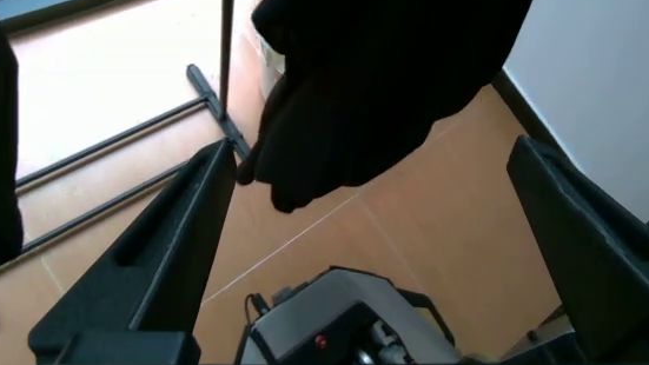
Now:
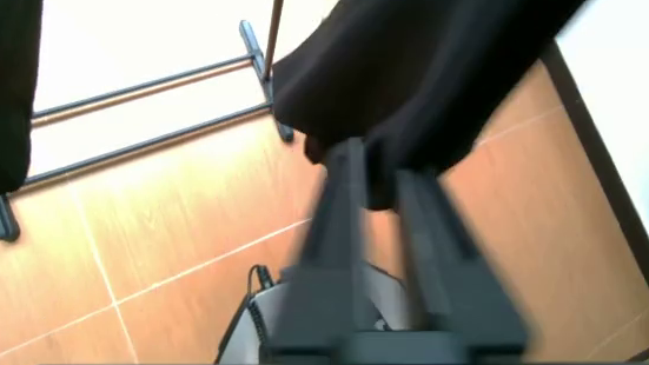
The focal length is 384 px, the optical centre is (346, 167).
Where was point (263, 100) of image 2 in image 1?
[223, 137]
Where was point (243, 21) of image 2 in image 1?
[190, 66]
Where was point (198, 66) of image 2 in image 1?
[153, 117]
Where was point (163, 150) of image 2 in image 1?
[133, 204]
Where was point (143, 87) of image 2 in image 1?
[101, 147]
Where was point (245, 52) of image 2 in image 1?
[197, 96]
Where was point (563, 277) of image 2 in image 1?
[531, 246]
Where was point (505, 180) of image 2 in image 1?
[462, 170]
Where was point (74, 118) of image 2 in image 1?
[35, 190]
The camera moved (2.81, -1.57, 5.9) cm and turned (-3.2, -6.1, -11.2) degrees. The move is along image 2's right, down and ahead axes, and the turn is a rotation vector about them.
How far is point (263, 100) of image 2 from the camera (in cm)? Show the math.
Same point in image 1: (223, 137)
Lens distortion: small
Without the rotation = (223, 137) rotated by (3.2, 6.1, 11.2) degrees = (276, 98)
Parallax in x = 276 − 263 = 13 px
Pixels from centre = 276 − 346 = -70 px
Depth = (focal length × move right − pixels from centre × move ahead) / parallax = (384 × 2.81 − (-70) × 5.9) / 13 = (1079.04 − (-413)) / 13 = 1492.04 / 13 = 114.8 cm
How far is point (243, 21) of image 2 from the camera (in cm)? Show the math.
Same point in image 1: (190, 66)
Lens distortion: small
Without the rotation = (190, 66) rotated by (3.2, 6.1, 11.2) degrees = (257, 22)
Parallax in x = 257 − 243 = 14 px
Pixels from centre = 257 − 346 = -89 px
Depth = (focal length × move right − pixels from centre × move ahead) / parallax = (384 × 2.81 − (-89) × 5.9) / 14 = (1079.04 − (-525.1)) / 14 = 1604.14 / 14 = 114.6 cm
